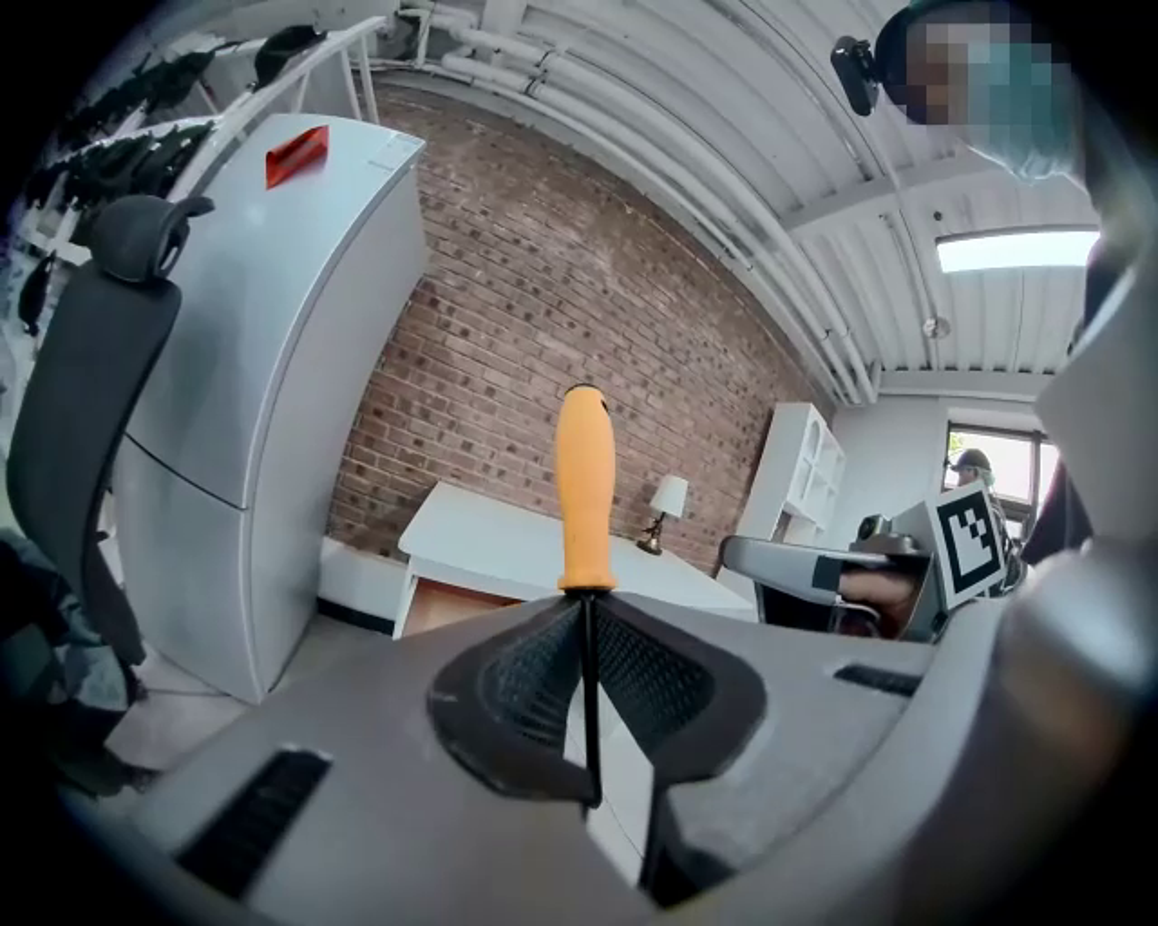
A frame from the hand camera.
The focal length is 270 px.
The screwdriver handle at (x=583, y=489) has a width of 2.4 cm.
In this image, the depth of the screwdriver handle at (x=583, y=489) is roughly 10.8 cm.
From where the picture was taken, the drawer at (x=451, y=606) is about 65.3 cm away.
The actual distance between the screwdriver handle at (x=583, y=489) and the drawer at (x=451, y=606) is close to 75.7 cm.
